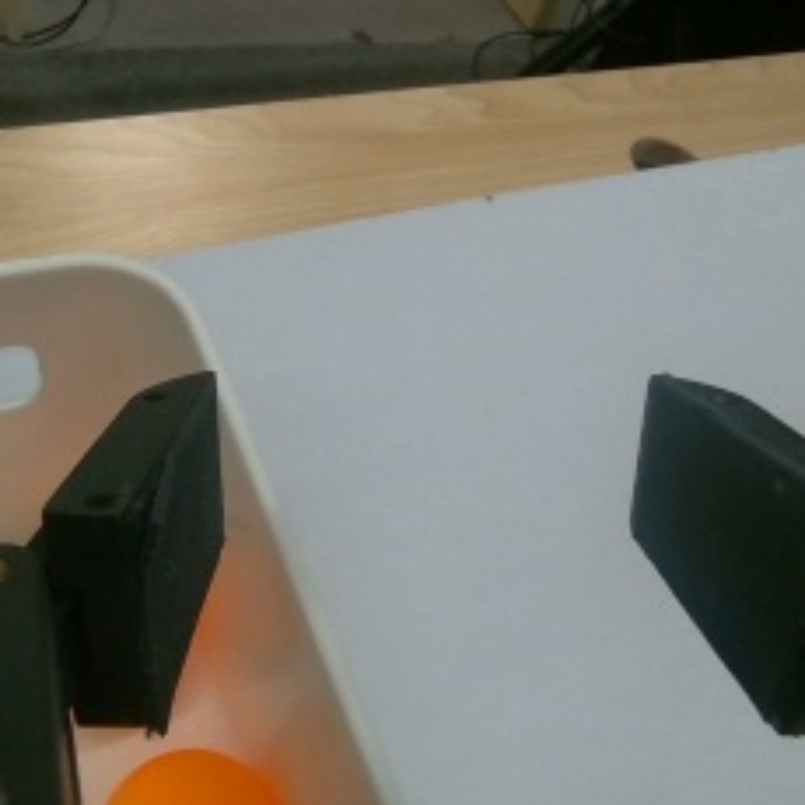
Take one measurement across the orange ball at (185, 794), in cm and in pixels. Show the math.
Actual size: about 3.4 cm
Opposite edges: (113, 794), (271, 794)
Size in the image = 271 - 113 = 158 px
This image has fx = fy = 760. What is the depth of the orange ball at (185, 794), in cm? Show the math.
Depth = focal length * actual size / size in the image = 760 * 3.4 / 158 = 16.4 cm
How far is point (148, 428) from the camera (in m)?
0.087
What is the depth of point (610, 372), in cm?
30.3
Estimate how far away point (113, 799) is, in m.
0.162
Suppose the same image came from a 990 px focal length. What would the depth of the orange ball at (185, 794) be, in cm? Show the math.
Depth = focal length * actual size / size in the image = 990 * 3.4 / 158 = 21.3 cm
